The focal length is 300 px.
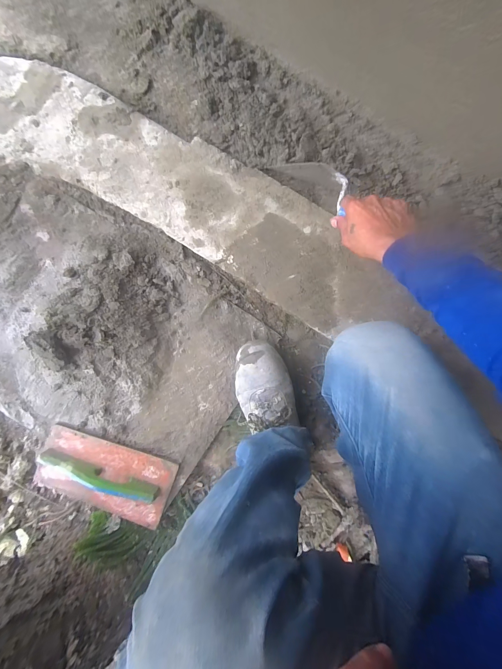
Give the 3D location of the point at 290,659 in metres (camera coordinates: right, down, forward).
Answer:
(0.024, 0.200, 0.183)

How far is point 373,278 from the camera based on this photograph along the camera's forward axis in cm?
53.8

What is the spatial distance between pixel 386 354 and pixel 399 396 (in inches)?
2.21

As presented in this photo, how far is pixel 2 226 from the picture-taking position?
0.666 m

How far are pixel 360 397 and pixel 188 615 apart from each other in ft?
0.964

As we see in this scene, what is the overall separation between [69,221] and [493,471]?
2.760ft

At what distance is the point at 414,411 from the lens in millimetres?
359

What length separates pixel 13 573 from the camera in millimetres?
522

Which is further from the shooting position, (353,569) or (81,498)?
(81,498)

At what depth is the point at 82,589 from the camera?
1.750 ft

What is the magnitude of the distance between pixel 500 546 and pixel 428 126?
61.1cm

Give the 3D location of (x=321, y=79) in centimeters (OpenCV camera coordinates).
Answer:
(13.0, -46.8, 54.7)

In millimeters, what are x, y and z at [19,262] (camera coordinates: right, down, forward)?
(-519, -161, 669)

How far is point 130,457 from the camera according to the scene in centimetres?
66.4

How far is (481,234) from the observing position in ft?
1.745

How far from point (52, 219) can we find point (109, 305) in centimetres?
24.3

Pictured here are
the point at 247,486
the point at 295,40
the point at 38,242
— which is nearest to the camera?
the point at 247,486

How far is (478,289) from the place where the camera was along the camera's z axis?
0.311 m

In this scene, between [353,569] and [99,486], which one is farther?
[99,486]

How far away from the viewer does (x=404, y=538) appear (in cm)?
31.4

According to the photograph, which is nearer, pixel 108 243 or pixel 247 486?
pixel 247 486

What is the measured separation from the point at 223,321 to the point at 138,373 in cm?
21.3

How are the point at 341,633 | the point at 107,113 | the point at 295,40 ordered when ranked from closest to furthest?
the point at 341,633, the point at 295,40, the point at 107,113
